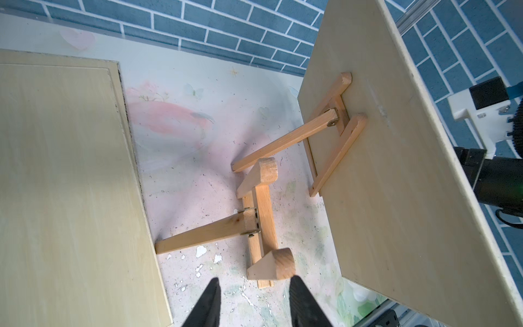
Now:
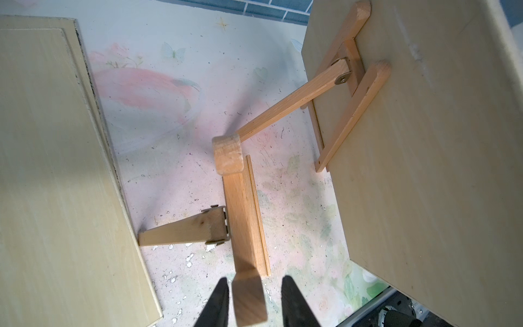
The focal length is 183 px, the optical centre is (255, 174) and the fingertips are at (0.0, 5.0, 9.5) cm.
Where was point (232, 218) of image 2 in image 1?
[261, 217]
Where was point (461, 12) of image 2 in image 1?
[406, 91]
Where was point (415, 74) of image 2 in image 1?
[383, 125]
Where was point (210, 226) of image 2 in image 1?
[245, 221]
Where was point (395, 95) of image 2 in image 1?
[371, 138]
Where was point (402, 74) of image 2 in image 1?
[375, 124]
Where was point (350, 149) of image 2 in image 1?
[339, 178]
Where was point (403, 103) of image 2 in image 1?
[377, 143]
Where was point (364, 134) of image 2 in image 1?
[350, 165]
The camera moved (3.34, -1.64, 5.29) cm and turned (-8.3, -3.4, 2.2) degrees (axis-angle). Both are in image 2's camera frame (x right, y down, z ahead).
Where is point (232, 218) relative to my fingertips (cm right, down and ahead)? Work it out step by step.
Same point in image 1: (261, 217)
Lens distortion: small
Without the rotation = (261, 217) rotated by (8.3, 3.4, -2.2) degrees = (273, 189)
Parallax in x = 273 - 232 = 41 px
Pixels from centre = 273 - 255 = 18 px
Depth = (focal length · move right - pixels from centre · move ahead) / parallax = (183 · 3.34 - 18 · 5.29) / 41 = (611.22 - 95.22) / 41 = 516 / 41 = 12.6 cm
Right of the camera ≈ -1.6 cm
Down from the camera ≈ 2.8 cm
Offset = (right, down, depth) - fingertips = (-1.6, 2.8, 12.6) - (0.0, 5.0, 9.5) = (-1.6, -2.2, 3.1) cm
Is that point where the fingertips would close? no
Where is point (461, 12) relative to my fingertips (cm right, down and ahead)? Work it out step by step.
Same point in image 1: (406, 91)
Lens distortion: small
Without the rotation = (406, 91) rotated by (8.3, 3.4, -2.2) degrees = (436, 43)
Parallax in y = 43 - 12 = 31 px
Pixels from centre = 43 - 174 = -131 px
Depth = (focal length · move down - pixels from centre · move ahead) / parallax = (183 · (-1.64) - (-131) · 5.29) / 31 = (-300.12 - (-692.99)) / 31 = 392.87 / 31 = 12.7 cm
Right of the camera ≈ 14.2 cm
Down from the camera ≈ -10.5 cm
Offset = (right, down, depth) - fingertips = (14.2, -10.5, 12.7) - (0.0, 5.0, 9.5) = (14.2, -15.5, 3.2) cm
Is that point where the fingertips would close? no
